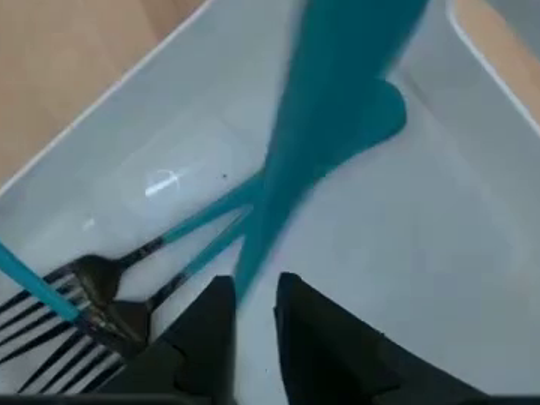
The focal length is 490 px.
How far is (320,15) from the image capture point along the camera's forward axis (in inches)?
6.80

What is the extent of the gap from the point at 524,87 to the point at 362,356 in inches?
5.70

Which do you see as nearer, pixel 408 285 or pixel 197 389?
pixel 197 389

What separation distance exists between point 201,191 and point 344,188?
0.052 metres

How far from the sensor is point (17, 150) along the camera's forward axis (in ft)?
0.602

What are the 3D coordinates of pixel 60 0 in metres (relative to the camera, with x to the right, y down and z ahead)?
(-0.080, -0.078, 0.179)

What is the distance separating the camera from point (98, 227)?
18.1 cm

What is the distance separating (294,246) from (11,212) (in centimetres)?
11.2

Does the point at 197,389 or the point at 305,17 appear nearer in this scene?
the point at 197,389

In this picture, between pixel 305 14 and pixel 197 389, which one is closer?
pixel 197 389

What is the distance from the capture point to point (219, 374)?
0.063 m

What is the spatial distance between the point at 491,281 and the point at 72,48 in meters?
0.178

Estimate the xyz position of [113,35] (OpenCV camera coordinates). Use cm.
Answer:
(-6.0, -6.4, 17.9)

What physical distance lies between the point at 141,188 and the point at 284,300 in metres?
0.100

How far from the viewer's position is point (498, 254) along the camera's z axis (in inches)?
7.15

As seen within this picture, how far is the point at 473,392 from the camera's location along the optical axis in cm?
6.4

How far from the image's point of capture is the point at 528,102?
0.179 m

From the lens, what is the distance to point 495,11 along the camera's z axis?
0.176 meters

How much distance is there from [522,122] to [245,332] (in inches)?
4.85

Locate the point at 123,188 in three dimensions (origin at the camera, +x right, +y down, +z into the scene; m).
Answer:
(-0.056, -0.005, 0.179)

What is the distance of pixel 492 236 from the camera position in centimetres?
18.1
